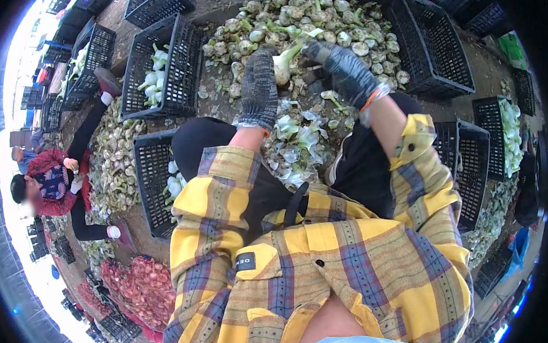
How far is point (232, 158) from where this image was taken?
0.877 ft

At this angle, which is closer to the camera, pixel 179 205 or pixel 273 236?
pixel 179 205

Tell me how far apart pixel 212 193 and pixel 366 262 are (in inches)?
9.26

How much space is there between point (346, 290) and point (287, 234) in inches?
5.36

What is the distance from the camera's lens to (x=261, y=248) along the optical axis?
9.62 inches

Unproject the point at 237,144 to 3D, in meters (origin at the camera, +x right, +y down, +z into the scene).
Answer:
(-0.056, -0.041, 0.280)

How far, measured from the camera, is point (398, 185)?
10.47 inches

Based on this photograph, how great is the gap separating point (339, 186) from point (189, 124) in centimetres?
34.1

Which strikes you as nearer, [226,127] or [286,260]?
[286,260]

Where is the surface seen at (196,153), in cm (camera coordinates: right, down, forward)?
(-14.4, -3.3, 32.4)

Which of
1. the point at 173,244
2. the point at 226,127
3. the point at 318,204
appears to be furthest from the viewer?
the point at 318,204

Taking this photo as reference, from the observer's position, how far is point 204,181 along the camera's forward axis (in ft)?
0.84

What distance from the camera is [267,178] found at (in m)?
0.41

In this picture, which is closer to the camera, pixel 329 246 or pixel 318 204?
pixel 329 246

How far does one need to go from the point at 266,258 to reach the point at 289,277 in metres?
0.04

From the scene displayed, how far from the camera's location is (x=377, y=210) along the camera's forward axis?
0.36 meters

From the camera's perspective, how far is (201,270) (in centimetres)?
20.8

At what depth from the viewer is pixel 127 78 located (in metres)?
0.56

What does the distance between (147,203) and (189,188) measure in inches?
22.16

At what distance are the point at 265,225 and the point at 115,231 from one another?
46.58 inches

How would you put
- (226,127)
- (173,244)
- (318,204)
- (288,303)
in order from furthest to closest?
(318,204), (226,127), (173,244), (288,303)

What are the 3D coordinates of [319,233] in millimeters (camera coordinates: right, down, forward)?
(70, 94, 266)

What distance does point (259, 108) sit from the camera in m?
0.26
